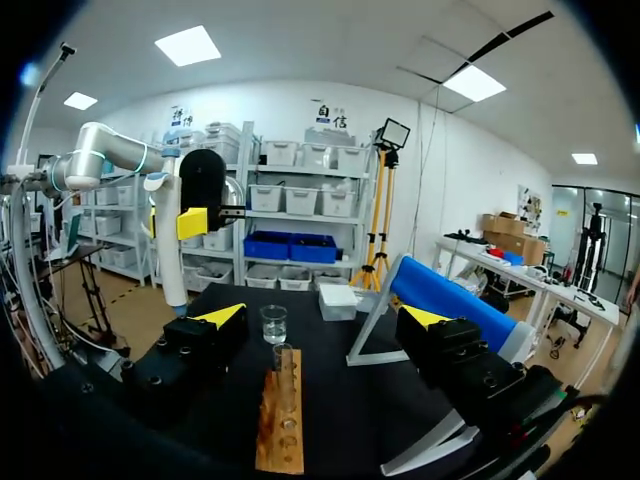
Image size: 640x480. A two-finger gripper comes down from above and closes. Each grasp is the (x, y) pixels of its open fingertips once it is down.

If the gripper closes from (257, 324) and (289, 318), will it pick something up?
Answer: Yes

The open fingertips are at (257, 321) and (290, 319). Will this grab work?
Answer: Yes

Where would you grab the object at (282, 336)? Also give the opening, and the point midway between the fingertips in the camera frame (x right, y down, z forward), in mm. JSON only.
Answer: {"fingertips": [[256, 321], [290, 321]], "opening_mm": 85, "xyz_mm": [-125, 215, 478]}

